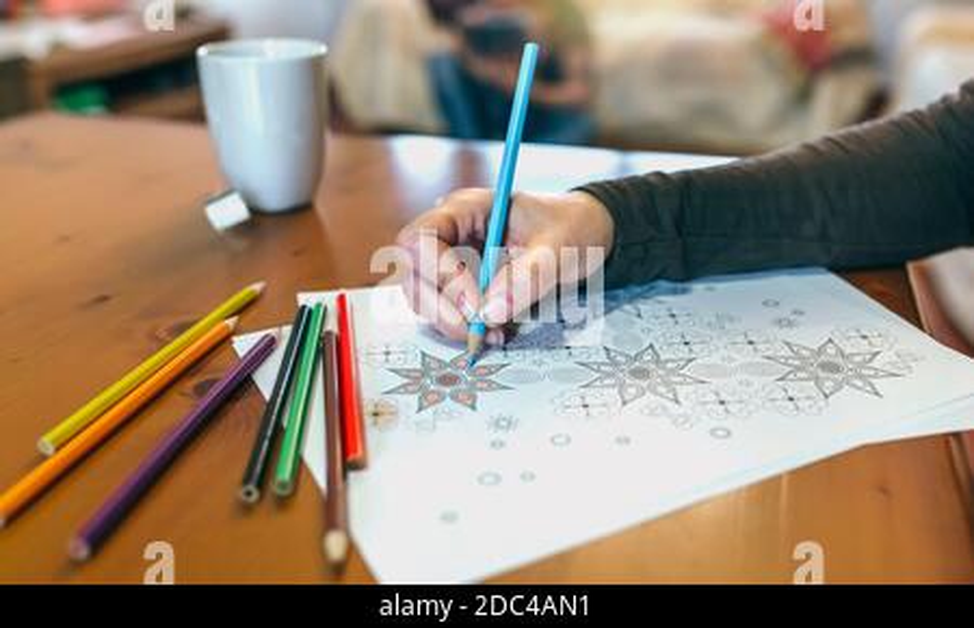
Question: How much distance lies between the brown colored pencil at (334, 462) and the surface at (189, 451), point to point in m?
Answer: 0.073 meters

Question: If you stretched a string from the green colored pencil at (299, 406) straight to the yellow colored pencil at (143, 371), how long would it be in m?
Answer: 0.095 meters

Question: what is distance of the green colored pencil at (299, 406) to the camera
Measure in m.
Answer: 0.674 meters

